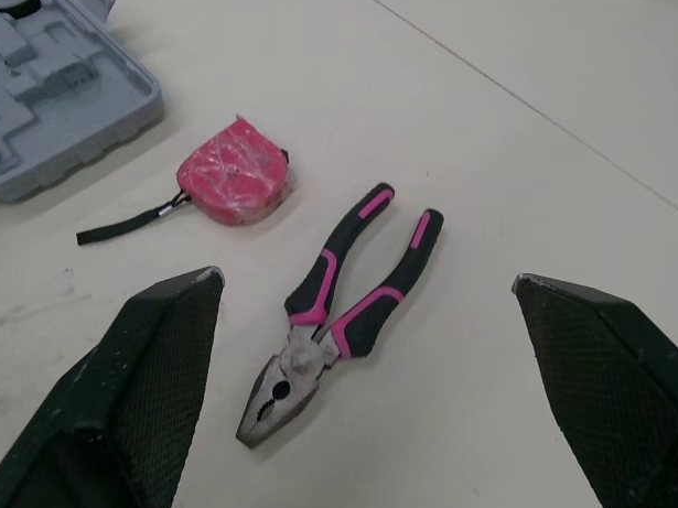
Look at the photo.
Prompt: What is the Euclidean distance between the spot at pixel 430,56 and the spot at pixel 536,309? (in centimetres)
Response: 28.0 centimetres

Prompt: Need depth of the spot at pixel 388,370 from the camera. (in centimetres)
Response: Estimated at 21.3 centimetres.

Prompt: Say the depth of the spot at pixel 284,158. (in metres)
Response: 0.252 metres or so.

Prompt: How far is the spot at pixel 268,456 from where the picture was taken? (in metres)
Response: Approximately 0.195 metres.

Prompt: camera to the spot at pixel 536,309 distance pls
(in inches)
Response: Looks like 3.7 inches.

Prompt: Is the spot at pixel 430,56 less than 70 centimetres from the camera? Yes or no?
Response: Yes

